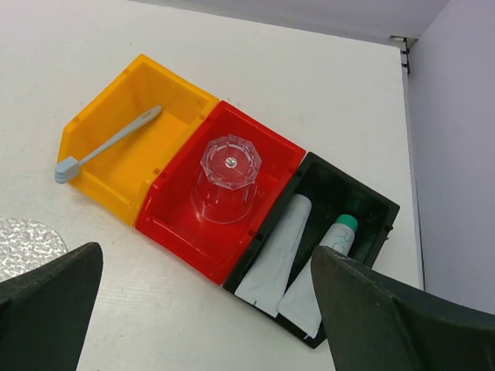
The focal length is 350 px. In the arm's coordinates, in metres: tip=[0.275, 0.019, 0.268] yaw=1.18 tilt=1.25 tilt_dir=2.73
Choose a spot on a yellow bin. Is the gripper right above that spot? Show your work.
Yellow bin: at (118, 179)
Where the gripper would land: (192, 312)
Gap right in the image ≈ -0.101 m
Gap up in the image ≈ 0.166 m
Image right, in the arm's axes = (cos(yaw), sin(yaw)) = (cos(1.18), sin(1.18)) = (0.381, 0.925)
Image up, in the arm's axes = (-sin(yaw), cos(yaw)) = (-0.925, 0.381)
Move = gap right · image right + gap up · image up = -0.101 · (0.381, 0.925) + 0.166 · (-0.925, 0.381) = (-0.192, -0.030) m
New position = tip + move = (0.275, 0.019) + (-0.192, -0.030) = (0.083, -0.011) m
Length of the move = √((-0.192)² + (-0.030)²) = 0.194 m
Lined up (within 0.02 m)? 0.194 ≥ 0.02, so no
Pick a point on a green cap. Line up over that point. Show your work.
Green cap: at (346, 219)
Where the gripper would land: (192, 312)
Gap right in the image ≈ 0.187 m
Gap up in the image ≈ 0.110 m
Image right, in the arm's axes = (cos(yaw), sin(yaw)) = (cos(1.18), sin(1.18)) = (0.381, 0.925)
Image up, in the arm's axes = (-sin(yaw), cos(yaw)) = (-0.925, 0.381)
Move = gap right · image right + gap up · image up = 0.187 · (0.381, 0.925) + 0.110 · (-0.925, 0.381) = (-0.031, 0.215) m
New position = tip + move = (0.275, 0.019) + (-0.031, 0.215) = (0.244, 0.234) m
Length of the move = √((-0.031)² + 0.215²) = 0.217 m
Lined up before the move (within 0.02 m)? 0.217 ≥ 0.02, so no
